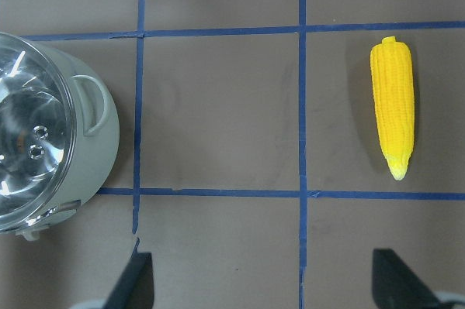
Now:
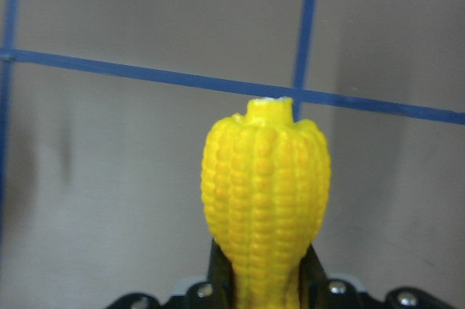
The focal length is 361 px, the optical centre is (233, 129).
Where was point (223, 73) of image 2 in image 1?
[260, 24]
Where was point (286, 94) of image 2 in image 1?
[296, 29]
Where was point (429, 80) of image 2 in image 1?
[376, 8]
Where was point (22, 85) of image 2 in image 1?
[150, 49]
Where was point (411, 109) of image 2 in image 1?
[369, 25]
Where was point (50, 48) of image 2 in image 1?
[164, 27]
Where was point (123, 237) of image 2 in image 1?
[215, 127]
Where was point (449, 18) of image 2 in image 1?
out of view
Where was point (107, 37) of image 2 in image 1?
[194, 16]
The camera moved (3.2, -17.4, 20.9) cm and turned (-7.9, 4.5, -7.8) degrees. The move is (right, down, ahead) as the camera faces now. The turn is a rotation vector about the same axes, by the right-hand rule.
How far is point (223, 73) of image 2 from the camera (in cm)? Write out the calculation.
In image 1: (260, 24)
Lens distortion: small
Corrected for the turn = (260, 24) rotated by (7.9, -4.5, 7.8) degrees = (250, -29)
Parallax in y = -29 − 73 = -102 px
Pixels from centre = -29 − 129 = -158 px
Depth = (focal length × move down − pixels from centre × move ahead) ÷ parallax = (361 × (-17.4) − (-158) × 20.9) ÷ (-102) = (-6281.4 − (-3302.2)) ÷ (-102) = -2979.2 ÷ (-102) = 29.2 cm
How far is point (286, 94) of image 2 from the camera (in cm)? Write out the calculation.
In image 1: (296, 29)
Lens distortion: small
Corrected for the turn = (296, 29) rotated by (7.9, -4.5, 7.8) degrees = (286, -17)
Parallax in y = -17 − 94 = -111 px
Pixels from centre = -17 − 129 = -146 px
Depth = (focal length × move down − pixels from centre × move ahead) ÷ parallax = (361 × (-17.4) − (-146) × 20.9) ÷ (-111) = (-6281.4 − (-3051.4)) ÷ (-111) = -3230 ÷ (-111) = 29.1 cm
